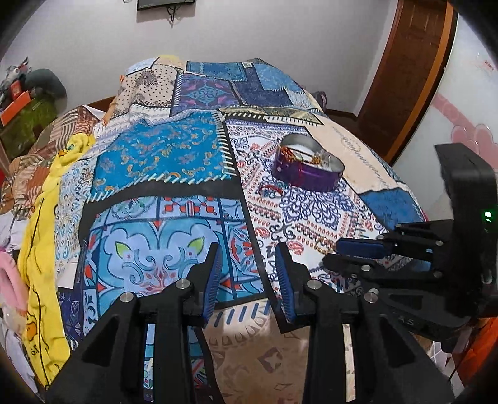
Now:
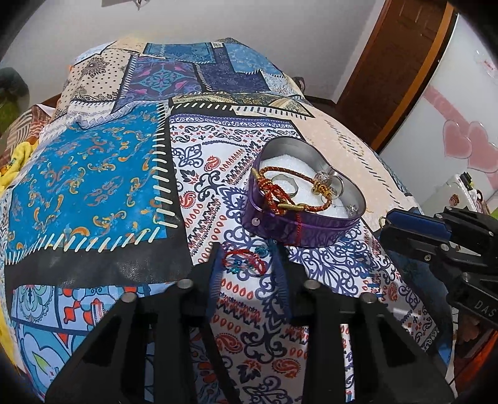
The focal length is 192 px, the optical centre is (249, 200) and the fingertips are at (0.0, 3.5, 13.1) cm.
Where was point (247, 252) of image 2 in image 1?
[274, 187]
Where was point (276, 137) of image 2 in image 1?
[291, 133]
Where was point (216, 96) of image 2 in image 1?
[252, 109]
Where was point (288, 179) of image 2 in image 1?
[297, 154]
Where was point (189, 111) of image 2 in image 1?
[237, 118]
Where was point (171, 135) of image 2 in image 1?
[228, 131]
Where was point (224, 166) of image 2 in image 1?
[261, 148]
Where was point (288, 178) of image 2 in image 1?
[297, 153]
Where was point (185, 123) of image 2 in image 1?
[235, 124]
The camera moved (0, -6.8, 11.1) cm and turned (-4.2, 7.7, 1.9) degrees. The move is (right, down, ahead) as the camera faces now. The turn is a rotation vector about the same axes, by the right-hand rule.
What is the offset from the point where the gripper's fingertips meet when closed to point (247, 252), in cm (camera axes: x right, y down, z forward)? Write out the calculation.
In image 1: (274, 187)
Lens distortion: small
Without the rotation = (274, 187) rotated by (4.2, -7.7, -1.9) degrees = (247, 173)
Parallax in y = 173 - 252 = -79 px
Pixels from centre = 173 - 200 = -27 px
Depth = (focal length × move down - pixels from centre × move ahead) / parallax = (192 × (-6.8) - (-27) × 11.1) / (-79) = (-1305.6 - (-299.7)) / (-79) = -1005.9 / (-79) = 12.7 cm
Right of the camera = (x - centre x) × depth / focal length = (247 - 249) × 12.7 / 192 = -0.1 cm
Down from the camera = (y - centre y) × depth / focal length = (252 - 200) × 12.7 / 192 = 3.4 cm
From the fingertips = (right, down, depth) - fingertips = (-0.1, 3.4, 12.7) - (0.0, 3.5, 13.1) = (-0.1, -0.1, -0.4) cm
Between the fingers? yes
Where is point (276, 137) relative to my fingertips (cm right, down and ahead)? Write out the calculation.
In image 1: (291, 133)
Lens distortion: too large to triangulate
Estimated depth ≈ 16.5 cm
Right of the camera ≈ 2.4 cm
Down from the camera ≈ -5.6 cm
From the fingertips = (right, down, depth) - fingertips = (2.4, -5.6, 16.5) - (0.0, 3.5, 13.1) = (2.4, -9.1, 3.4) cm
Between the fingers? no
